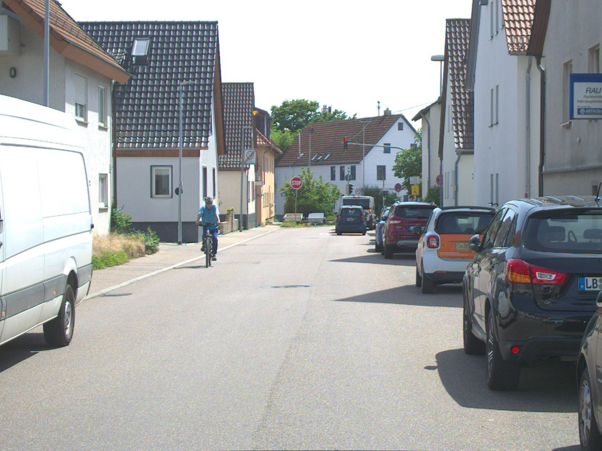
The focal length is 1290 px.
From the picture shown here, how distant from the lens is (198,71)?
55.8 meters

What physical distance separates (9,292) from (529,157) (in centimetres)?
2629

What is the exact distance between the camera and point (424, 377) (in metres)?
11.5

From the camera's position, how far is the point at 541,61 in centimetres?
3558

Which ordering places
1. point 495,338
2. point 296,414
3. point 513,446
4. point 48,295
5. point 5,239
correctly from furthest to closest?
1. point 48,295
2. point 495,338
3. point 5,239
4. point 296,414
5. point 513,446

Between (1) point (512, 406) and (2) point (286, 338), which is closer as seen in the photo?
(1) point (512, 406)

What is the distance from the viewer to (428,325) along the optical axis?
654 inches

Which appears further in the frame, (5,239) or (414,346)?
(414,346)

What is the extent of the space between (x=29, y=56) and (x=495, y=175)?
1730 cm

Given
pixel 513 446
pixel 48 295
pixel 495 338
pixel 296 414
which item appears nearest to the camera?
pixel 513 446

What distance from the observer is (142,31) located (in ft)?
187

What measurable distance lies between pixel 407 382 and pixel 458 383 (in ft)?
1.74

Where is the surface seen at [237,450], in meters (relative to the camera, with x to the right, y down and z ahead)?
(-0.40, 1.39, 8.00)

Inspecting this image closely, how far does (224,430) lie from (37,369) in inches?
163

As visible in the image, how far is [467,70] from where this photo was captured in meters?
54.4

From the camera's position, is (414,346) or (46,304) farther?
(414,346)

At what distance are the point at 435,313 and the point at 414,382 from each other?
291 inches

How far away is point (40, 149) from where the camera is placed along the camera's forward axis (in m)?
12.7

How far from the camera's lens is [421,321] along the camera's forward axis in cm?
1704

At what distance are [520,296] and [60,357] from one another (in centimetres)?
544

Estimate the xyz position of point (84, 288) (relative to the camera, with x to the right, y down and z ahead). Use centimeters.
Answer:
(-249, 72, 1480)

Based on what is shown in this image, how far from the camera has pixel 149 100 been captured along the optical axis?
54810mm

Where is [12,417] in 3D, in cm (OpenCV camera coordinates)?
(-212, 141, 952)
